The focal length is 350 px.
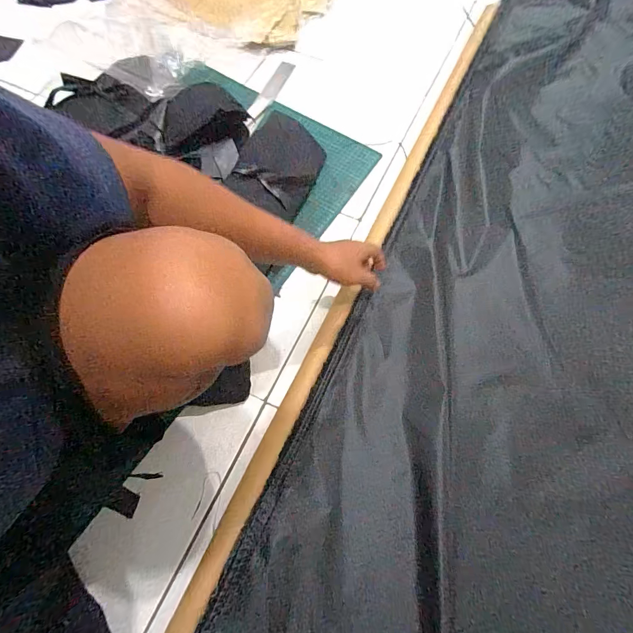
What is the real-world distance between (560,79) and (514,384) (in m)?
0.784

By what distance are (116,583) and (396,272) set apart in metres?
0.643

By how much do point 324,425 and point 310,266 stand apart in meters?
0.241

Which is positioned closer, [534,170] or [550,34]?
[534,170]

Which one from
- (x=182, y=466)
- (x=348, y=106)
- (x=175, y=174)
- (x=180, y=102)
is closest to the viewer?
(x=175, y=174)

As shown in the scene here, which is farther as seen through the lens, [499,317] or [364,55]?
[364,55]

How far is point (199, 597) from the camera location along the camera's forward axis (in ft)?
1.495

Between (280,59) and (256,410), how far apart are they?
2.847 ft

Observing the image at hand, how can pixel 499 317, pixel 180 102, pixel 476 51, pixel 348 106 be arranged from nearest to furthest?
pixel 499 317 → pixel 180 102 → pixel 476 51 → pixel 348 106

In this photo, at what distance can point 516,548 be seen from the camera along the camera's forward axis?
1.346 feet

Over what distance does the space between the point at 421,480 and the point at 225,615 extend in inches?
12.35

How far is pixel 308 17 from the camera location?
0.955 metres

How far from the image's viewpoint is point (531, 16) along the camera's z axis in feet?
3.090

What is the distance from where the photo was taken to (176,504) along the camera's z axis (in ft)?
1.708

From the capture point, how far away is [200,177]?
376mm

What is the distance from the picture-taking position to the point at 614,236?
0.672 m

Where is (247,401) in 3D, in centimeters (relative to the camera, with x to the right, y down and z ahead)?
(-11.3, 14.2, 58.1)

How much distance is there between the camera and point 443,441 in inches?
20.64

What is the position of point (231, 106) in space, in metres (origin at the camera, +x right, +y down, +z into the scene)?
(-0.162, -0.405, 0.721)

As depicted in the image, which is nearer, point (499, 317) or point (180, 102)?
point (499, 317)

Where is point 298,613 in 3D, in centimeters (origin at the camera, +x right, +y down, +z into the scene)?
(-2.2, 37.8, 42.5)

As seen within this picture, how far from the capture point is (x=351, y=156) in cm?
76.4

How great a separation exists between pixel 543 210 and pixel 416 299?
34.7cm
